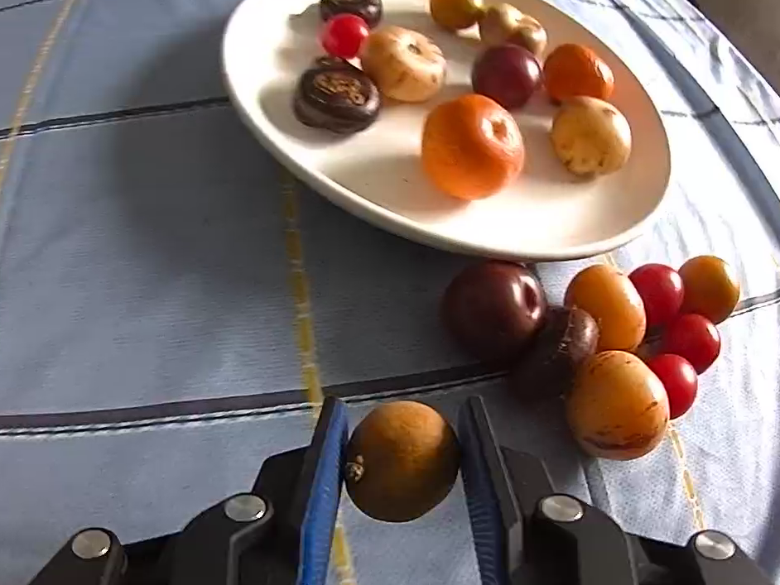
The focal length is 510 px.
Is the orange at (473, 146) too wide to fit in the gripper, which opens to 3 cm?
Yes
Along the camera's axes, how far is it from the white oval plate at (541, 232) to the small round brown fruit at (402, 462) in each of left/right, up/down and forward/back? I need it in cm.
6.6 cm to the left; 6.4 cm down; 12.8 cm back
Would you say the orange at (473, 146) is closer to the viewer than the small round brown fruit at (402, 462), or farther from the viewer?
Farther
